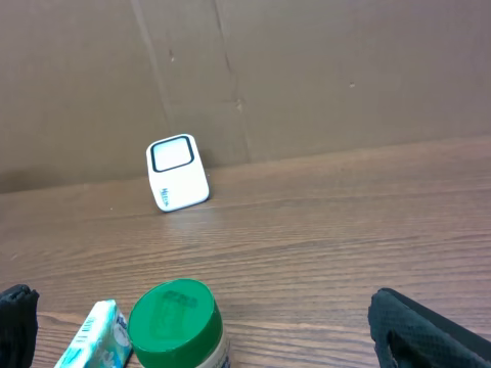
Align with the pale green packet: left or right?
Answer: left
Determine if the end effector, advanced 0.3 m along its pointing direction, would still be short of the pale green packet. (Y/N)
Answer: N
